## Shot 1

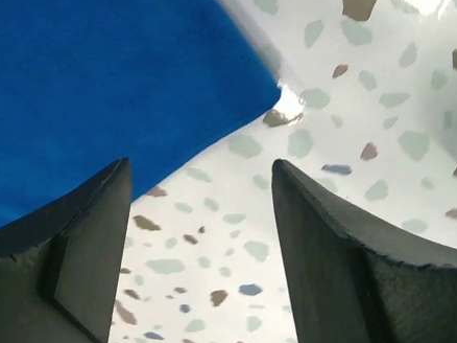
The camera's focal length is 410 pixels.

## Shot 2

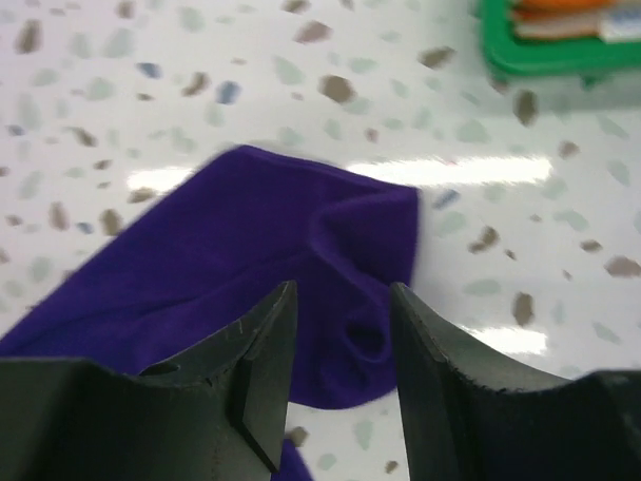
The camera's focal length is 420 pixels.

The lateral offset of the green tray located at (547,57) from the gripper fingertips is 9.0 cm right.
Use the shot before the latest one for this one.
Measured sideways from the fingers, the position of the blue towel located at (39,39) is 8.6 cm left.
